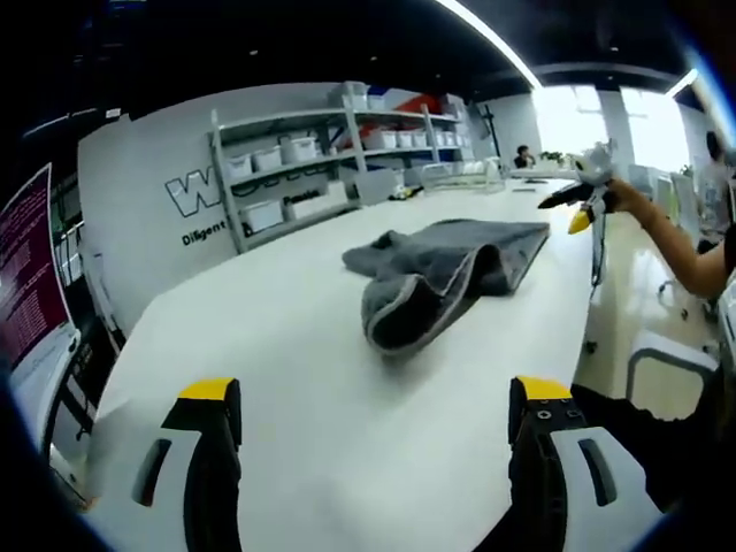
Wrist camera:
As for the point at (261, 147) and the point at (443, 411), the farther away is the point at (261, 147).
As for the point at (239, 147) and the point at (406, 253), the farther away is the point at (239, 147).
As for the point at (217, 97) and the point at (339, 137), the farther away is the point at (339, 137).
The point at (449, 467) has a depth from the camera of 0.11 metres.
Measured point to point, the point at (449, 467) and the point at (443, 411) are 0.05 metres apart.
